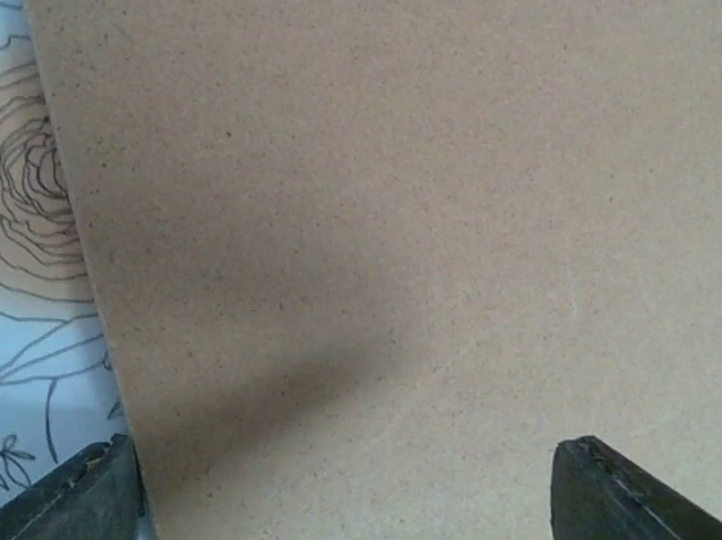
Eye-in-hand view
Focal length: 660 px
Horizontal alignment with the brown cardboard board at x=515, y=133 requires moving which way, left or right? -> right
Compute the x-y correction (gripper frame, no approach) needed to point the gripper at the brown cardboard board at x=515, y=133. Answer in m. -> 0.035 metres to the right, 0.034 metres up
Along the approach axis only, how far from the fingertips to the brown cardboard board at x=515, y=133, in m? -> 0.059 metres
